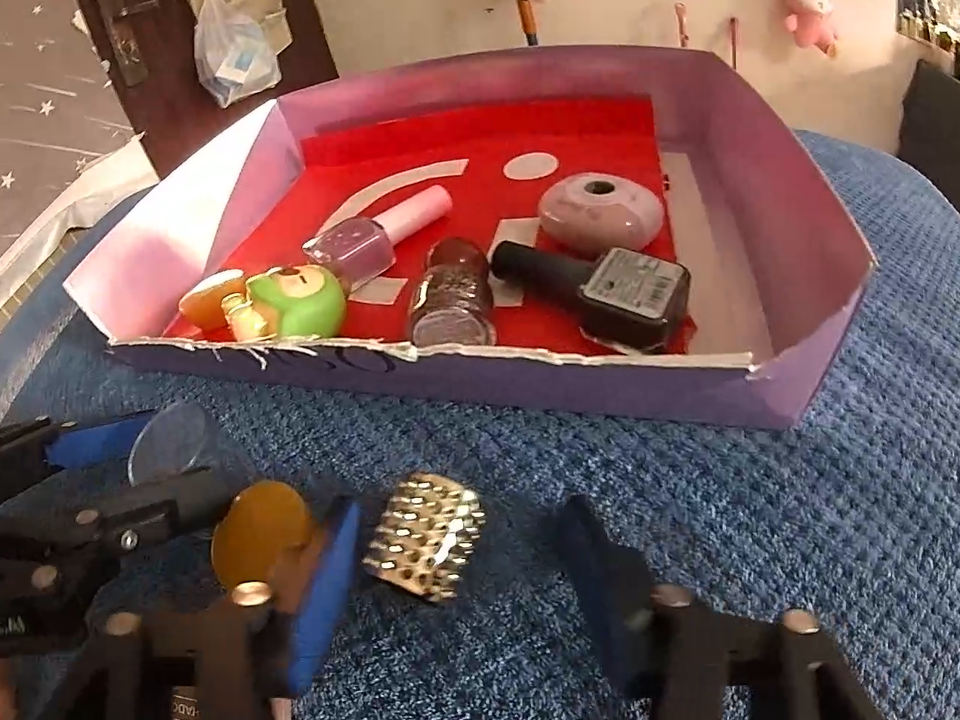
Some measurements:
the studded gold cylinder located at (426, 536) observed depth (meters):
0.106
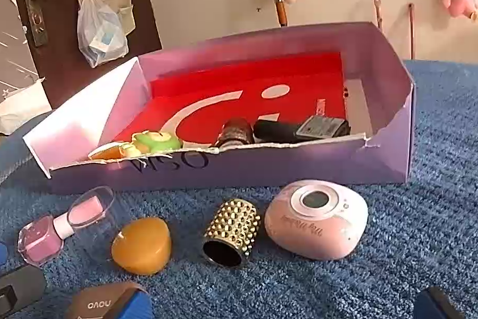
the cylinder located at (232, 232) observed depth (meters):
0.155
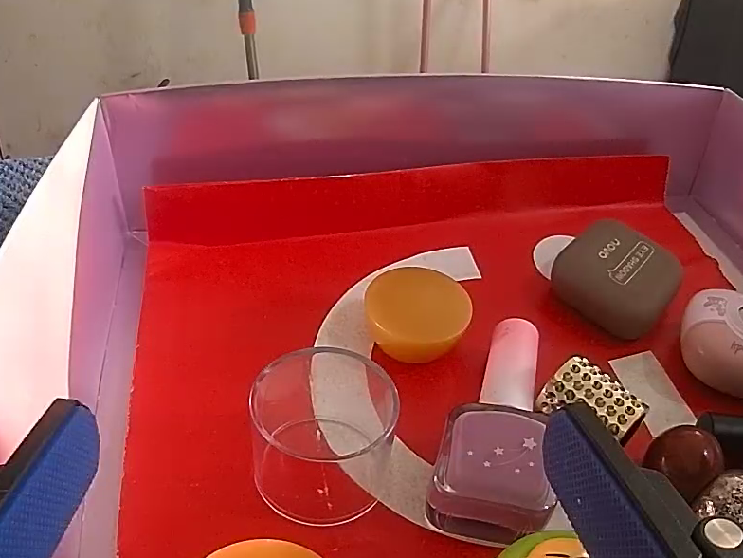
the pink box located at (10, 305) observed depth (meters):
0.135
